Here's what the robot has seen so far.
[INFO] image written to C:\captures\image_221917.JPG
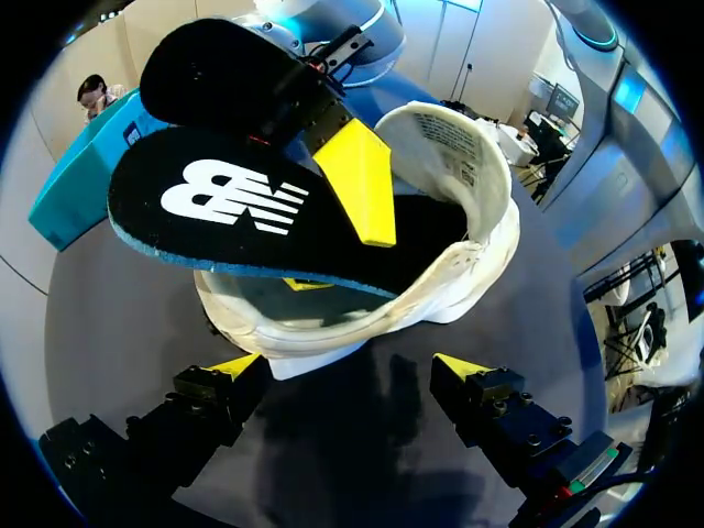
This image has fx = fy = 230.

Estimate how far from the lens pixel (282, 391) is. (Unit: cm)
16.3 centimetres
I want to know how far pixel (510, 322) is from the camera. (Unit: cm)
19.9 centimetres
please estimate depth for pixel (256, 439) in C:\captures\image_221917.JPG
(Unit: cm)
14.1 centimetres
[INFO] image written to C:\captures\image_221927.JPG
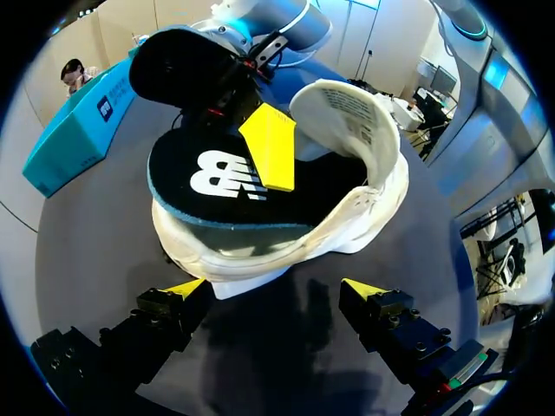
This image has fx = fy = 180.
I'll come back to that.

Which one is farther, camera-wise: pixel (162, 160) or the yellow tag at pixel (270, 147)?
The yellow tag at pixel (270, 147)
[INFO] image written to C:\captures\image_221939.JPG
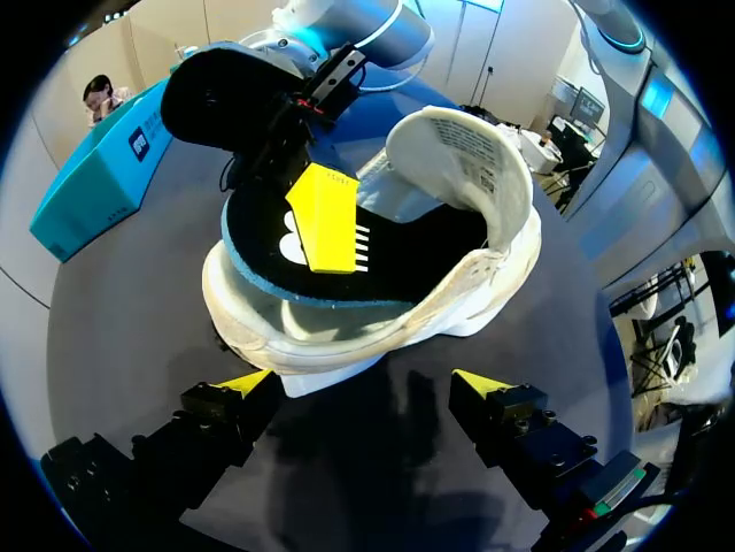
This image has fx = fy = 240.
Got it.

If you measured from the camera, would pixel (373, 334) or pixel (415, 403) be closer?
Pixel (373, 334)
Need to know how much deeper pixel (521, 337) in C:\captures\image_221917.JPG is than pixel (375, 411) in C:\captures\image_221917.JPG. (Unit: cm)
3.1 centimetres
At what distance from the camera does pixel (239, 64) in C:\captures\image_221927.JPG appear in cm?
9.9 centimetres
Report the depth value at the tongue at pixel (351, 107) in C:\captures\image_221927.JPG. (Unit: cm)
8.3 centimetres
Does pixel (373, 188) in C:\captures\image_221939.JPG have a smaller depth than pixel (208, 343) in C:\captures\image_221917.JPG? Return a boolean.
True
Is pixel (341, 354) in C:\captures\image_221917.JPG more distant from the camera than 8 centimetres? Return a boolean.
True
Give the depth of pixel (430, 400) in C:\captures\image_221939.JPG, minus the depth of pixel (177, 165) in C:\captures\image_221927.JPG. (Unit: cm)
10.6 centimetres
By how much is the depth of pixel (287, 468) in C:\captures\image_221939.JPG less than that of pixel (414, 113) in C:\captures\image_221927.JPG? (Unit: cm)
131.4 centimetres
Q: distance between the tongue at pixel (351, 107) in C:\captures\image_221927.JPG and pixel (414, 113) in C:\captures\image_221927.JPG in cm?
235.9 centimetres
